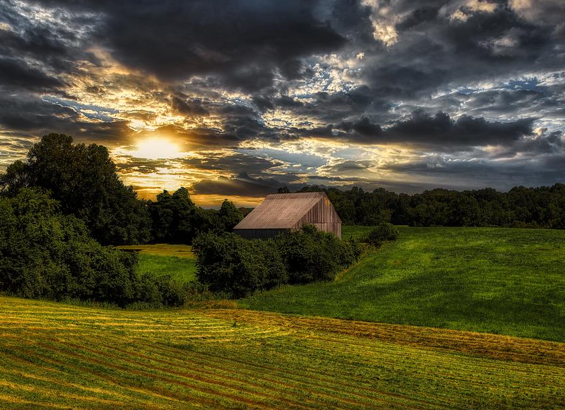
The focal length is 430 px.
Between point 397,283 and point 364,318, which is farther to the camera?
point 397,283

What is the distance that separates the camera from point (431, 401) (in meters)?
13.9

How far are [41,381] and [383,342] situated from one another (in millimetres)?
18650

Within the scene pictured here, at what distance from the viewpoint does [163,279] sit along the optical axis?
3716 centimetres

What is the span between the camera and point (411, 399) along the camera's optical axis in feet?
45.8

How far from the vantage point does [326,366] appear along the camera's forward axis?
58.1 feet

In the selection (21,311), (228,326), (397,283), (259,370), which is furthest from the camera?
(397,283)

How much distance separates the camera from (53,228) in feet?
109

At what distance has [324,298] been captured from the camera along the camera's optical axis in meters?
41.8

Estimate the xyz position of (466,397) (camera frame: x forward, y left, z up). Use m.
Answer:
(14.63, -6.22, -6.51)

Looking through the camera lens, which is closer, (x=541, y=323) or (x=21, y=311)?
(x=21, y=311)

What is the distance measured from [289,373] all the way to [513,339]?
1818cm

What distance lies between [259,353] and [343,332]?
33.2 ft

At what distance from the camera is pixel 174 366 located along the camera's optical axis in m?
15.1

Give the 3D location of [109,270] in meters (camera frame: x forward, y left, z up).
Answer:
(33.60, 13.28, -5.08)

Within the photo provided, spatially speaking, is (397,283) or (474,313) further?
(397,283)

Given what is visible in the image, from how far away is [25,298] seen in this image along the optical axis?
95.9 feet

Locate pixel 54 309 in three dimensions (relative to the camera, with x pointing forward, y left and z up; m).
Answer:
(23.27, 12.10, -5.54)

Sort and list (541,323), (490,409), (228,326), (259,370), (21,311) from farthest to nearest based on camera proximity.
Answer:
(541,323)
(228,326)
(21,311)
(259,370)
(490,409)

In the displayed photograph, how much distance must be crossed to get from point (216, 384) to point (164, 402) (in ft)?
7.72

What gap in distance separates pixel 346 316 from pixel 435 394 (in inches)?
763

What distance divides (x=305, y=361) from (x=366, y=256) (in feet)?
159

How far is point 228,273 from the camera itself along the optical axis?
141 feet
